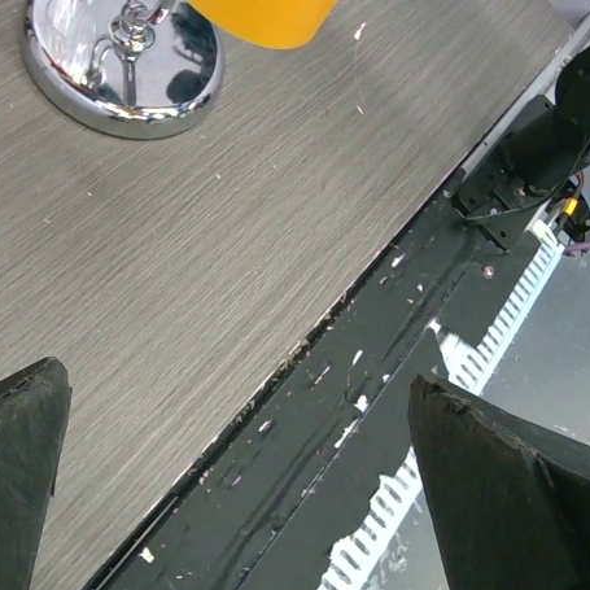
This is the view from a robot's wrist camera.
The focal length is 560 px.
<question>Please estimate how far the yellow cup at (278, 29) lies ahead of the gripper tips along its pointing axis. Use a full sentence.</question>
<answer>Along where the gripper points, the separation between its tips and the yellow cup at (278, 29) is 0.146 m.</answer>
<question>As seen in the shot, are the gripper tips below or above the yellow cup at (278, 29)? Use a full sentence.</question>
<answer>In the shot, the gripper tips are below the yellow cup at (278, 29).</answer>
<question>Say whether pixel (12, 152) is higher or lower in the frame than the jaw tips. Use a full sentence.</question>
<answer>Pixel (12, 152) is higher in the frame.</answer>
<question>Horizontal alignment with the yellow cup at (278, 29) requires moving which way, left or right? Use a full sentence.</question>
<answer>In the photo, the yellow cup at (278, 29) is found to the right of the gripper.</answer>
